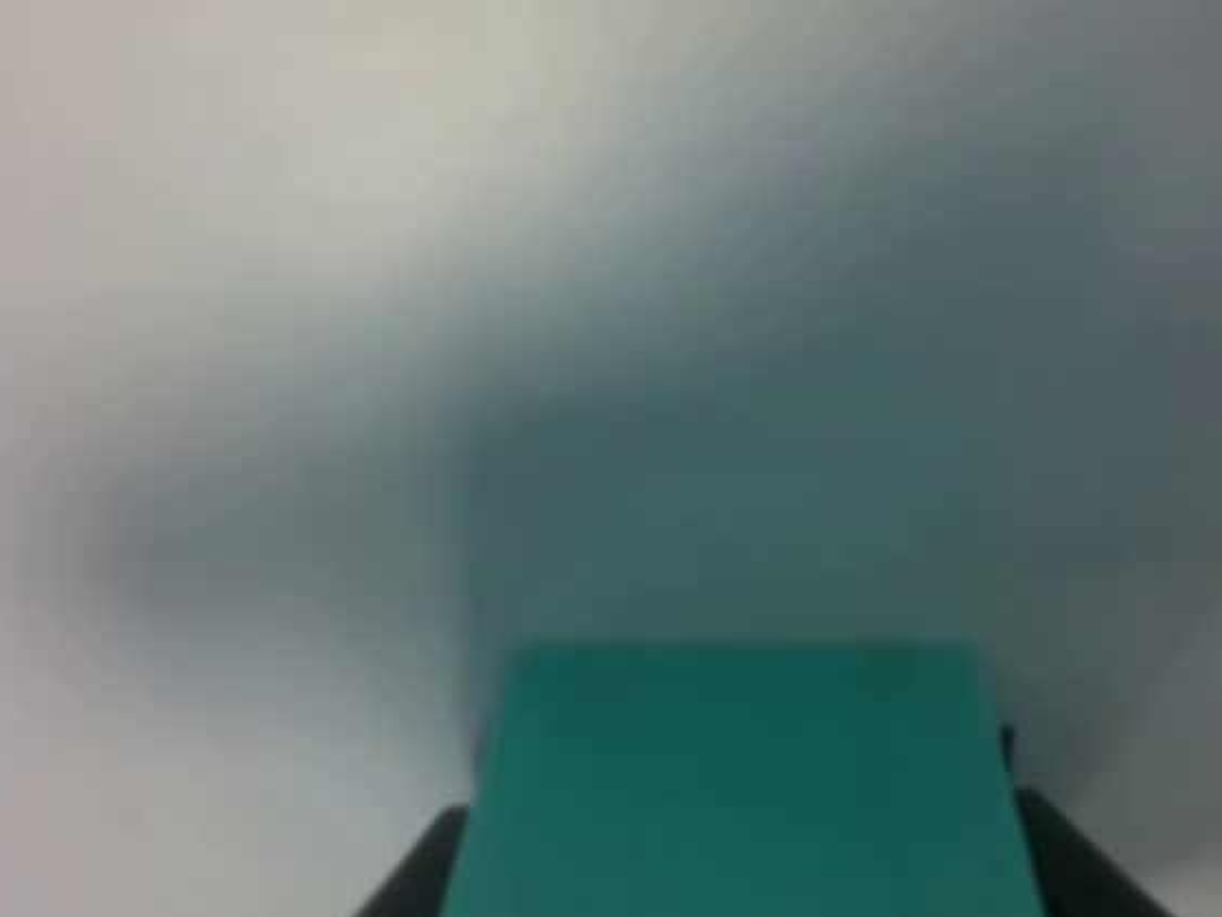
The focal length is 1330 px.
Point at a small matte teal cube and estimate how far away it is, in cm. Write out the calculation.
Pixel: (736, 845)
Endpoints: (459, 847), (1025, 847)
Size in the image = 1025 - 459 = 566 px
True size: about 4.2 cm
Depth = focal length * true size / size in the image = 1330 * 4.2 / 566 = 9.9 cm
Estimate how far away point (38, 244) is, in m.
0.102
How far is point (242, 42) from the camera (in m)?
0.095
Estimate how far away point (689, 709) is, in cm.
11.1
